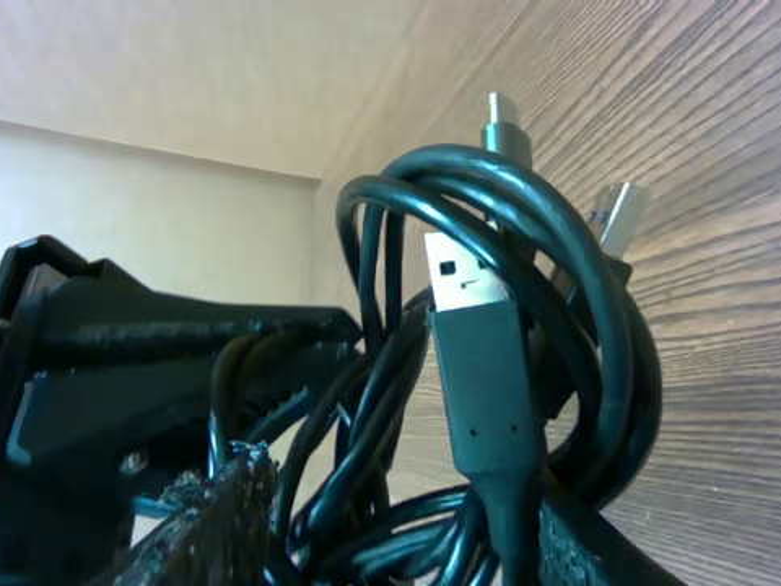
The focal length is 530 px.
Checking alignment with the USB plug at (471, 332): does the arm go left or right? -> right
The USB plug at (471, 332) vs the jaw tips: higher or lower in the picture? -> higher
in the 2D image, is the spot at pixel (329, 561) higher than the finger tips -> no
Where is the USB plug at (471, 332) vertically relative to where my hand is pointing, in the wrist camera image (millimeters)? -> up by 28 mm
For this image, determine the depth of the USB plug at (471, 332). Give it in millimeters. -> roughly 88 mm
